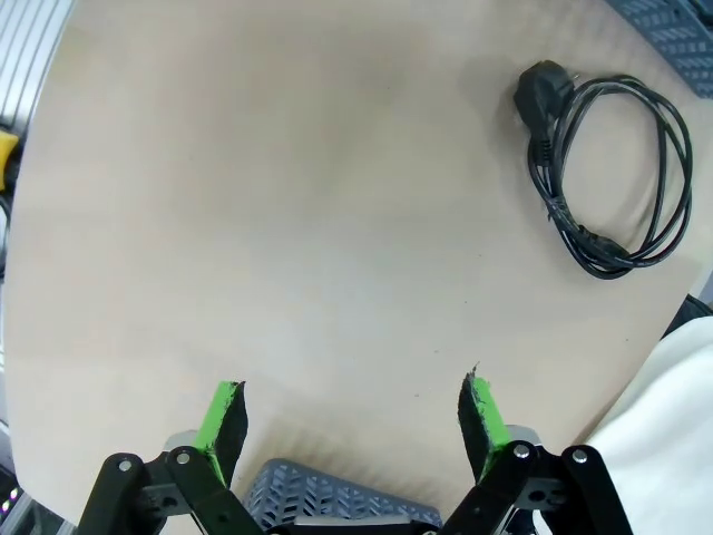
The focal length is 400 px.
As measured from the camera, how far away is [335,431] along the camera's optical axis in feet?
1.093

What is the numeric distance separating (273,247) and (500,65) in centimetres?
20.5

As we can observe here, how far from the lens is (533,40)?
0.765ft

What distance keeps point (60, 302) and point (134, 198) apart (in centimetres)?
12.8

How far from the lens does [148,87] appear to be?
238 mm

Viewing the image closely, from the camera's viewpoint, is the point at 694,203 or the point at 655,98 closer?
the point at 655,98

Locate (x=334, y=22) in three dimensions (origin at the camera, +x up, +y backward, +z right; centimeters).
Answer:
(16.5, -23.0, -1.4)

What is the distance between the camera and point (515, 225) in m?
0.277

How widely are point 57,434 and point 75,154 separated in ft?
1.019

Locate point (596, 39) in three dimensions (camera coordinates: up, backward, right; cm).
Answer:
(17.9, -23.1, 18.4)

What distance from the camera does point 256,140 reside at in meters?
0.254

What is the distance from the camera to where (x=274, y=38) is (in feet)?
0.760

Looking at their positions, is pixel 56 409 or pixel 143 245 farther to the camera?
pixel 56 409

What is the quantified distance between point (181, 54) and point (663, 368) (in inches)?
19.16

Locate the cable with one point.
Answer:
(608,168)

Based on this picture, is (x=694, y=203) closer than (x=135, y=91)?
No

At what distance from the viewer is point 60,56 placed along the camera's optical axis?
22.2 cm

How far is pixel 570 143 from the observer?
0.786 ft
